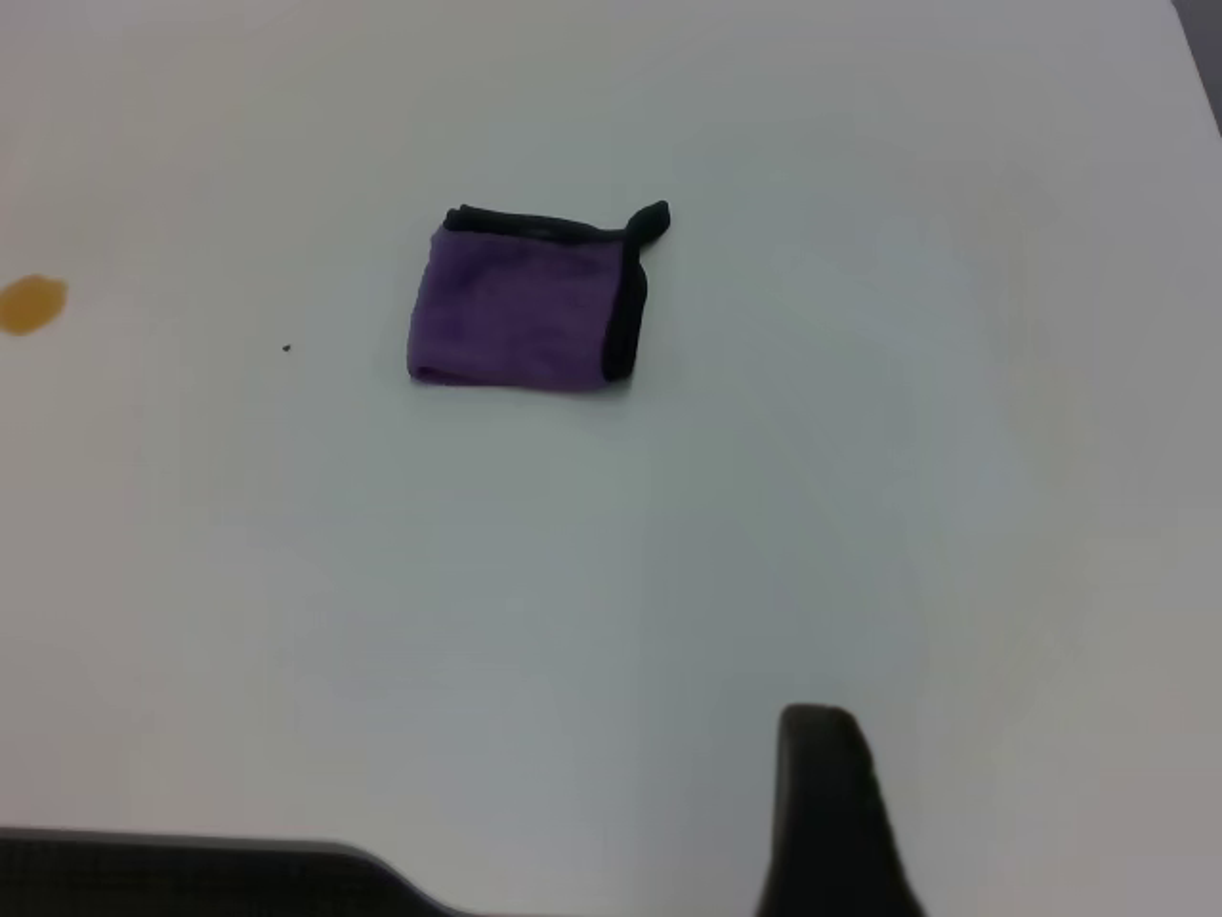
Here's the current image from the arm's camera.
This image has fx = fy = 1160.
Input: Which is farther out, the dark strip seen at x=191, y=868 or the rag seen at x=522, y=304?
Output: rag
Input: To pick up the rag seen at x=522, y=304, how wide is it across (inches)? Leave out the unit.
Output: 4.5
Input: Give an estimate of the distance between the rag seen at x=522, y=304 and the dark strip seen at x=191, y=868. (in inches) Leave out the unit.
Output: 11.5
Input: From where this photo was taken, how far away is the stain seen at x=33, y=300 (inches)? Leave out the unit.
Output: 23.6
